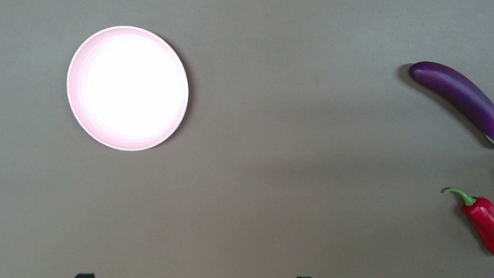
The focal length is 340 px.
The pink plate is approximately 19.6 centimetres in width.
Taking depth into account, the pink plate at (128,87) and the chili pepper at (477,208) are 63.6 centimetres apart.
